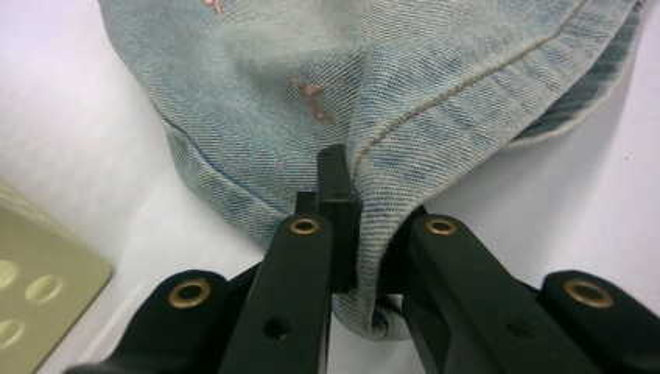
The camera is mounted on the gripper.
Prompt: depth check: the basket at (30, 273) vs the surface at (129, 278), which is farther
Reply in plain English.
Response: Ranking the basket at (30, 273) and the surface at (129, 278) by depth, the farther comes out as the surface at (129, 278).

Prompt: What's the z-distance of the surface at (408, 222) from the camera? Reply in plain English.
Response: In camera coordinates, the surface at (408, 222) has a depth of 8.6 cm.

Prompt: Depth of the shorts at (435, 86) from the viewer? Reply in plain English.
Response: The range from the camera to the shorts at (435, 86) is 10.3 cm.

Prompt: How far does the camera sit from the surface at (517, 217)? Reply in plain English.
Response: The surface at (517, 217) lies at roughly 11.3 cm from the camera.

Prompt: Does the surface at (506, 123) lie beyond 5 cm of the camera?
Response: Yep

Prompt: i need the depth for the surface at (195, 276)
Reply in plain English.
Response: The surface at (195, 276) lies at roughly 6.6 cm from the camera.

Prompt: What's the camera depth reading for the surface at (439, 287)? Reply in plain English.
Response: The distance from the camera to the surface at (439, 287) comes out to 6.3 cm.

